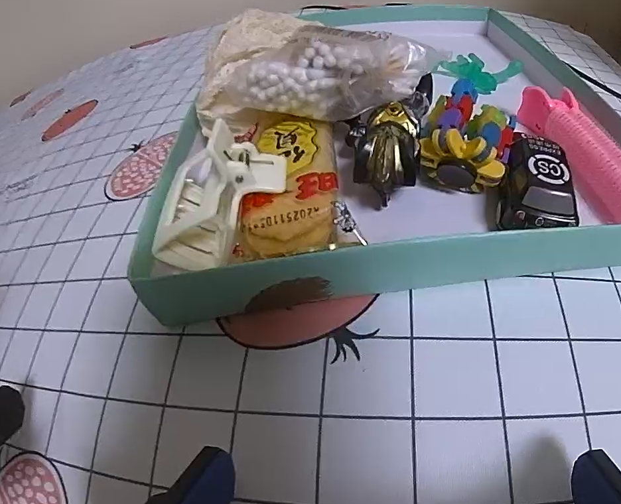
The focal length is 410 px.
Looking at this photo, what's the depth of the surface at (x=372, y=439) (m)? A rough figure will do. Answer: 0.11
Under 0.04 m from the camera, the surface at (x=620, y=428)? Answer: no
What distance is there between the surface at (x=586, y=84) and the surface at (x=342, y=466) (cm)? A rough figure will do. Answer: 24
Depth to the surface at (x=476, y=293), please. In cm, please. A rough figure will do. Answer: 14
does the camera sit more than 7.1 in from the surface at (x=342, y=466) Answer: no
